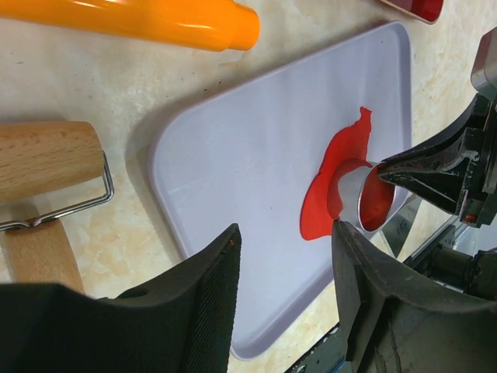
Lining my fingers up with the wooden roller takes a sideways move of 0.10 meters to the left.
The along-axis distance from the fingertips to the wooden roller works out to 0.01 meters.
